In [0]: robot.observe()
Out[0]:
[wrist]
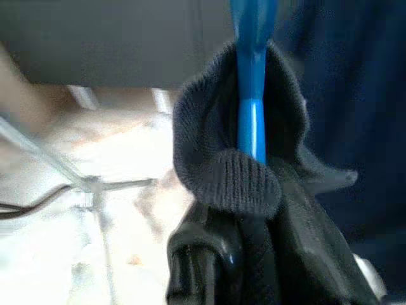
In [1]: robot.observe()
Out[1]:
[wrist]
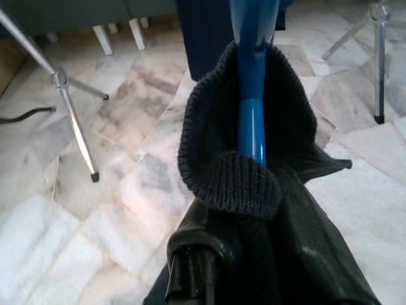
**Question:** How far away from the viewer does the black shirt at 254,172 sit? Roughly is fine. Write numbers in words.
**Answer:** Six centimetres.

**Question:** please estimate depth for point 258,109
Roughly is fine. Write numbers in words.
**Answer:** Nine centimetres.

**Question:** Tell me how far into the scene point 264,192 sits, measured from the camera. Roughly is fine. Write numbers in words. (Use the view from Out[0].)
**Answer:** Six centimetres.

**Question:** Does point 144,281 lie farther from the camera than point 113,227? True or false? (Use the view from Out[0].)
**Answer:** False.

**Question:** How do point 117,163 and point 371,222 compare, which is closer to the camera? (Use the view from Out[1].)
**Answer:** Point 371,222.

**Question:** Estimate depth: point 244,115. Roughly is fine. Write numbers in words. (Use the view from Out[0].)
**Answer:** Eight centimetres.

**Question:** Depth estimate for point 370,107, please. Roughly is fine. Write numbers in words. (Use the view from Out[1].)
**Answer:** One hundred two centimetres.

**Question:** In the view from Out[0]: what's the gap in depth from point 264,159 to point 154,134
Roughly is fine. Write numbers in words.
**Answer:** One hundred one centimetres.

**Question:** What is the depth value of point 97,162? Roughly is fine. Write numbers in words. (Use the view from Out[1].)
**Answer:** One hundred two centimetres.

